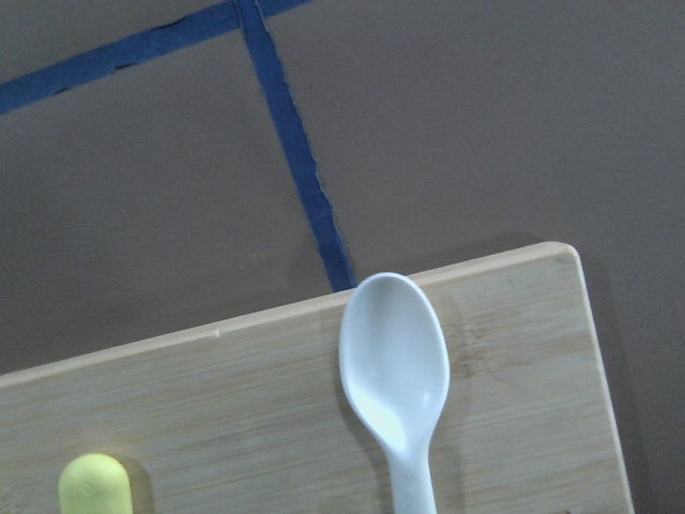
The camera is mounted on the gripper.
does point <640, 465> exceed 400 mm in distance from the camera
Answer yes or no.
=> No
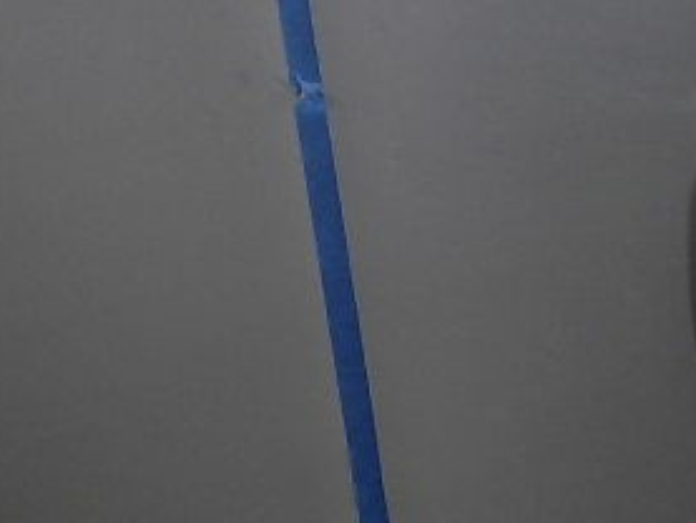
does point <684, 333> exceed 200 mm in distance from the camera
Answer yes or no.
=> Yes
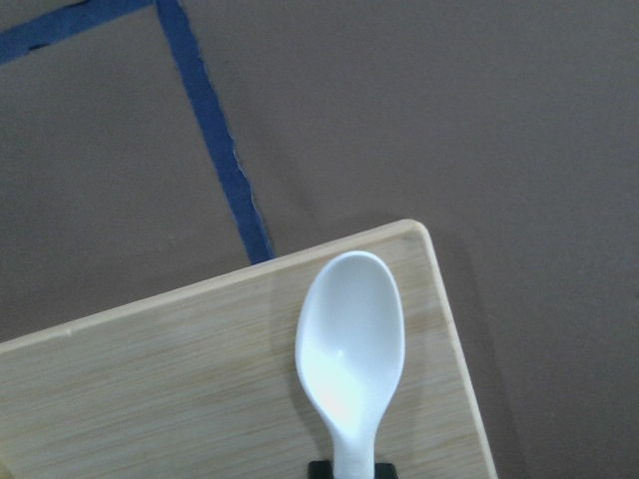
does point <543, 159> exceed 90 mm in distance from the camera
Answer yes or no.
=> Yes
